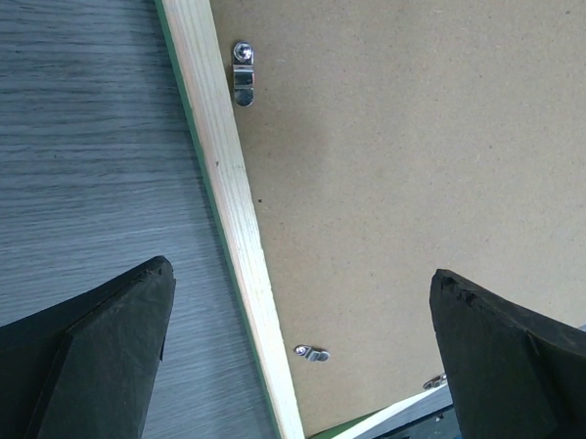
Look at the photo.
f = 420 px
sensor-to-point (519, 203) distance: 28.3 centimetres
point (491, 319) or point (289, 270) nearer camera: point (491, 319)
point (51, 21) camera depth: 14.2 centimetres
